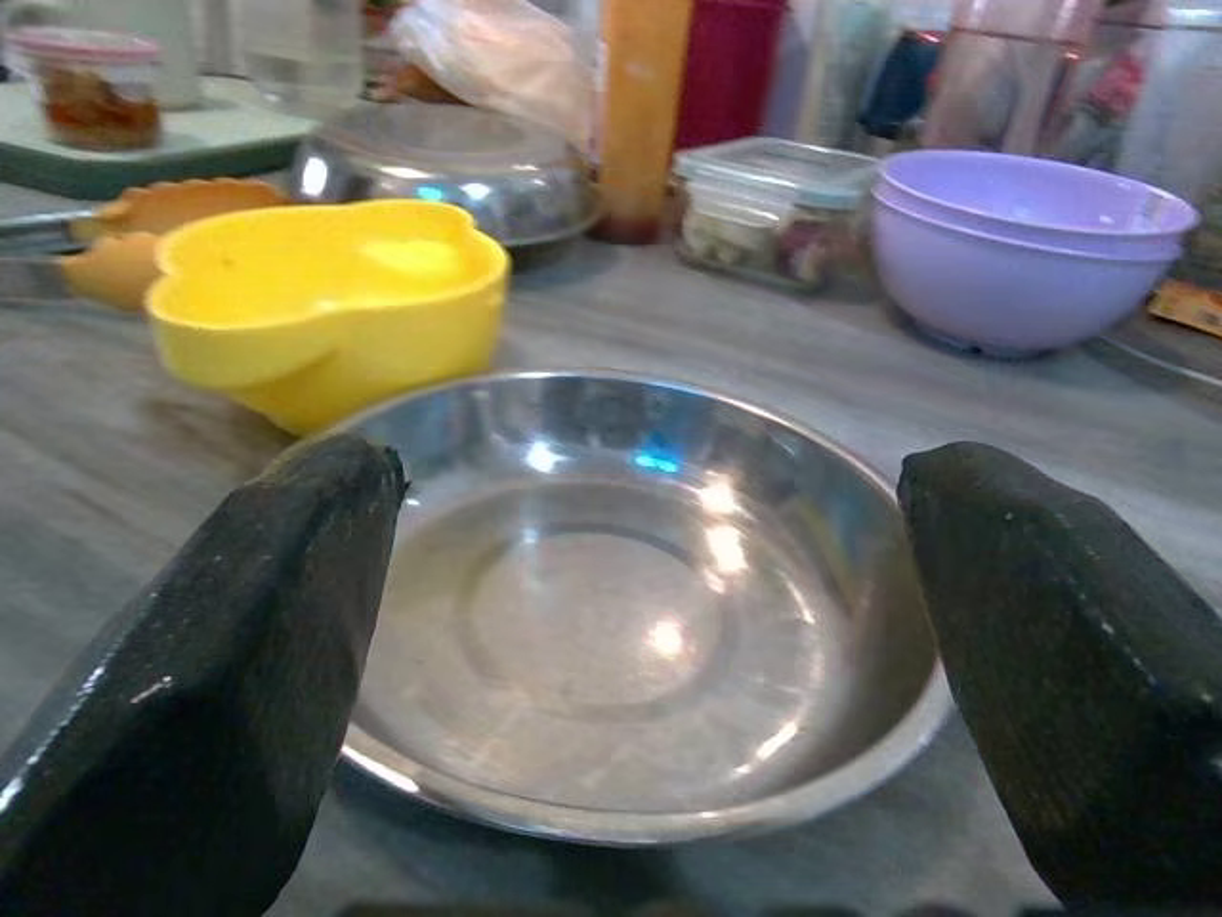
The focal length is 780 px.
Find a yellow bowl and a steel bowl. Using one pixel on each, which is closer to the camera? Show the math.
Yellow bowl: at (249, 277), depth ≈ 27.0 cm
Steel bowl: at (516, 167), depth ≈ 40.3 cm
Compare the depths: 27.0 < 40.3
Closer to the camera: yellow bowl
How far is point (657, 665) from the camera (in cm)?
18.5
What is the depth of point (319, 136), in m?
0.42
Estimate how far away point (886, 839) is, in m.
0.15
